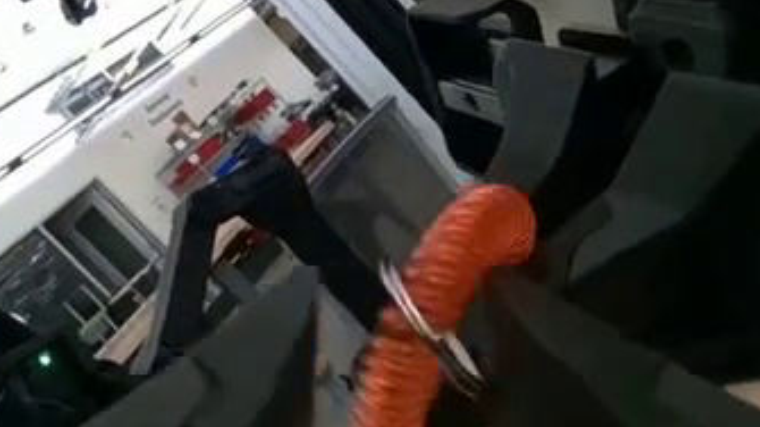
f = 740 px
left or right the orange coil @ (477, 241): right
